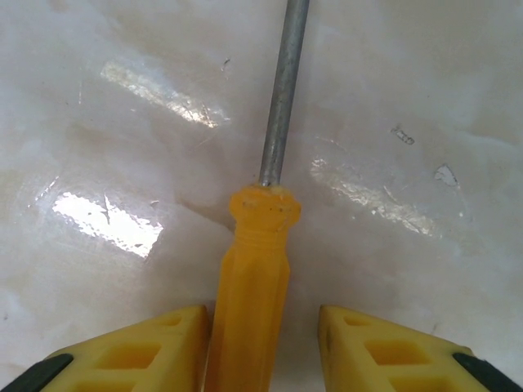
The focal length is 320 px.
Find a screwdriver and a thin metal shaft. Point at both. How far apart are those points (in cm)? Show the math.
Screwdriver: pixel (264, 208), depth ≈ 7.5 cm
Thin metal shaft: pixel (289, 28), depth ≈ 8.1 cm
Difference in the image plane ≈ 4.6 cm
Depth difference = 8.1 − 7.5 = 0.6 cm
Distance = √(difference in the image plane² + depth difference²) = √(4.6² + 0.6²) = 4.6 cm
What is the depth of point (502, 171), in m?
0.089
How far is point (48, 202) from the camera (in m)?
0.088
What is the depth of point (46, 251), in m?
0.091
